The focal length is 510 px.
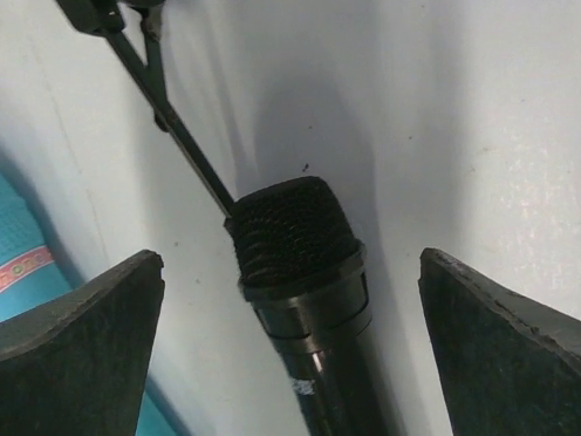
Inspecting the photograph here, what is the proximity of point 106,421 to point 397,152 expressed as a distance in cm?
14.4

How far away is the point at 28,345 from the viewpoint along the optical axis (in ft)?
0.260

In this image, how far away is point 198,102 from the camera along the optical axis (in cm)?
22.0

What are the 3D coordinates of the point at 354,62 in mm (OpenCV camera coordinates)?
(26, -62, 200)

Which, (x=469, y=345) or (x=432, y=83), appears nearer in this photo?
(x=469, y=345)

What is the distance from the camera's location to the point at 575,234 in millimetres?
191

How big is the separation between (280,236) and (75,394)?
0.316ft

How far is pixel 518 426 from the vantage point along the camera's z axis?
0.087 metres

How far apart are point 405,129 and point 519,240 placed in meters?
0.062

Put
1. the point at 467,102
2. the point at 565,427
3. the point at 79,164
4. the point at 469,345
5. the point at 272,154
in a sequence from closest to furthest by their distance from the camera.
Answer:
the point at 565,427
the point at 469,345
the point at 467,102
the point at 272,154
the point at 79,164

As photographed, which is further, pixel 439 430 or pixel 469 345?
pixel 439 430

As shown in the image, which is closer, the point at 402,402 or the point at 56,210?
the point at 402,402

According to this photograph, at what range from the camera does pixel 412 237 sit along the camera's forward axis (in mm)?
207

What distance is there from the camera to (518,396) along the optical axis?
0.283 feet

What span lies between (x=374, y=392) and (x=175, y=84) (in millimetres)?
152

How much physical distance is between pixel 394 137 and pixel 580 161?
0.069 meters

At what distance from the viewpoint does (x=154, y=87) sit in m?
0.180

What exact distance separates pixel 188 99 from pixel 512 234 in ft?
0.481

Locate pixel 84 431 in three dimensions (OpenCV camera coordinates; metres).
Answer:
(-0.038, 0.040, 0.095)

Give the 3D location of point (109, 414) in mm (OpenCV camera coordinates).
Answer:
(-38, 41, 106)

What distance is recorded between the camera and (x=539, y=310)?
0.320ft

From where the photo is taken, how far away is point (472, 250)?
20.2 centimetres

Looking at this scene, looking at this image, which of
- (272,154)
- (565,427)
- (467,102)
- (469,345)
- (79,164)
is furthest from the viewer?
(79,164)
